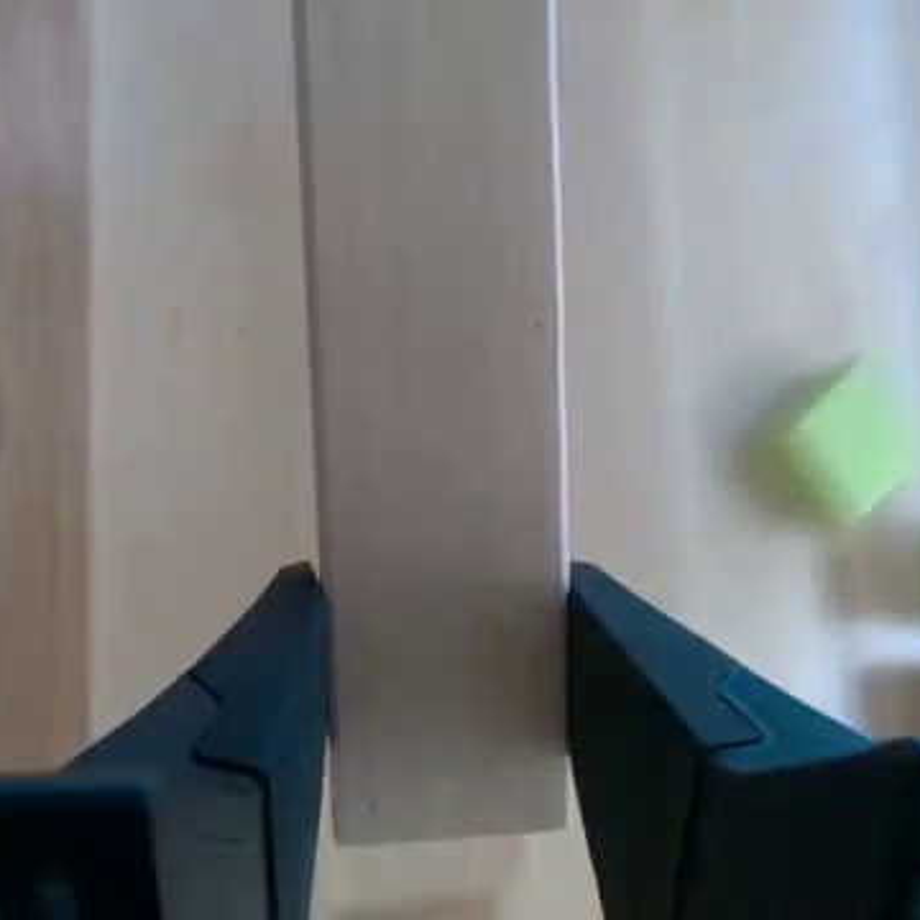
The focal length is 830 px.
Query: Give me the width of the green block located at (831, 458), please.
(A) 4 cm
(B) 8 cm
Result: (A) 4 cm
Query: In this picture, how far from the camera is the green block located at (831, 458)?
(A) 12 cm
(B) 4 cm
(C) 7 cm
(D) 20 cm
Result: (D) 20 cm
